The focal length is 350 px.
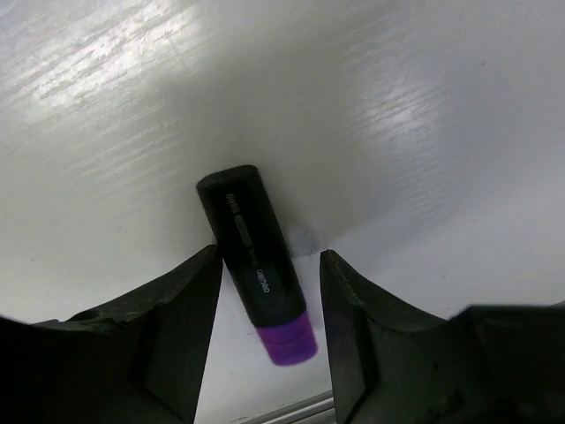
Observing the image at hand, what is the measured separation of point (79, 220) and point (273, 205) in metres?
0.076

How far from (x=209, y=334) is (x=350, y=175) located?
0.082 metres

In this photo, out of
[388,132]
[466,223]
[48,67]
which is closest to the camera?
[48,67]

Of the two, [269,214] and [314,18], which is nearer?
[314,18]

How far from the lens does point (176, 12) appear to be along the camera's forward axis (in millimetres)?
103

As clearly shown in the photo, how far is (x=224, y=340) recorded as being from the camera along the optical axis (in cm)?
18.2

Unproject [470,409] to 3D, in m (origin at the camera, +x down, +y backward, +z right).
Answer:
(0.020, -0.035, 0.019)

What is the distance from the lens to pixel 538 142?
142mm

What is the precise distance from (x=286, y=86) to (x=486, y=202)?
10.5 centimetres

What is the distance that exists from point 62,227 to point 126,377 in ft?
0.318

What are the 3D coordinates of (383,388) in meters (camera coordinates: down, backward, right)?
(0.030, -0.061, 0.018)

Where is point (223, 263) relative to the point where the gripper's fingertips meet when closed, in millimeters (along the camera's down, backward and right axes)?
(5, -5, -20)

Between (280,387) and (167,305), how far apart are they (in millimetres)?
155

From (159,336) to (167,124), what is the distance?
73 mm

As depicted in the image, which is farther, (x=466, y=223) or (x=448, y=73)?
(x=466, y=223)

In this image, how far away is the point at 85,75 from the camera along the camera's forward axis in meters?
0.108

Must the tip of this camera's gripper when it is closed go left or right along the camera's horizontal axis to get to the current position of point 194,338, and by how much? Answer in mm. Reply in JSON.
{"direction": "left", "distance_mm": 21}

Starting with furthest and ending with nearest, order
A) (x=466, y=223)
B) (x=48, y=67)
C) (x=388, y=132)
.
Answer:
(x=466, y=223) → (x=388, y=132) → (x=48, y=67)

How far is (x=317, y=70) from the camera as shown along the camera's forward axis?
116 millimetres

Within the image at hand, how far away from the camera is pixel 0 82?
10.6 centimetres

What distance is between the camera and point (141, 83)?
0.111 m

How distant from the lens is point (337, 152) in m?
0.133

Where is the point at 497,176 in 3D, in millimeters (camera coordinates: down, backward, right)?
(-17, -148, 93)

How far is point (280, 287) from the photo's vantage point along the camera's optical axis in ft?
0.477

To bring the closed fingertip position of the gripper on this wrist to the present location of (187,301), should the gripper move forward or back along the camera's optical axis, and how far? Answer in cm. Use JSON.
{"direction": "back", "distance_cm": 5.1}

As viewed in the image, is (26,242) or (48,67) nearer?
(48,67)

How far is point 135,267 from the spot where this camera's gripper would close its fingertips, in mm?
58
